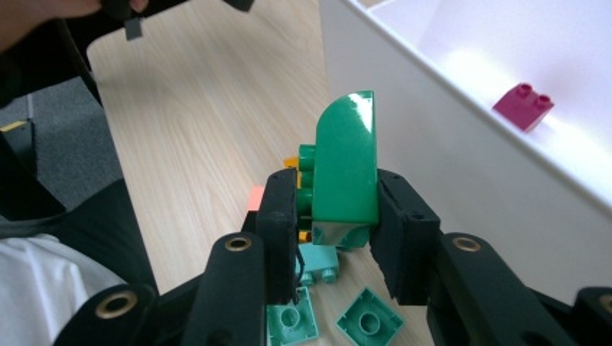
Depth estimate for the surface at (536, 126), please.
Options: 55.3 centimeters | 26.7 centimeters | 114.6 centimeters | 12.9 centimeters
26.7 centimeters
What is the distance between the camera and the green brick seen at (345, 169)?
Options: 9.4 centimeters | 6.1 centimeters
9.4 centimeters
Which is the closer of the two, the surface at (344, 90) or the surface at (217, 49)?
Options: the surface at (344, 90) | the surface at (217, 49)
the surface at (344, 90)
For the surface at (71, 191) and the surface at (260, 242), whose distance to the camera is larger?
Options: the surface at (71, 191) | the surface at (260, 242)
the surface at (71, 191)
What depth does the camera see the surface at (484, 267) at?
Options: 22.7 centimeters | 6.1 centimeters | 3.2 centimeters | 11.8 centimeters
6.1 centimeters
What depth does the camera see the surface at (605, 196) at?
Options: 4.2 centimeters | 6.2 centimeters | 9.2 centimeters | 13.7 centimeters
9.2 centimeters
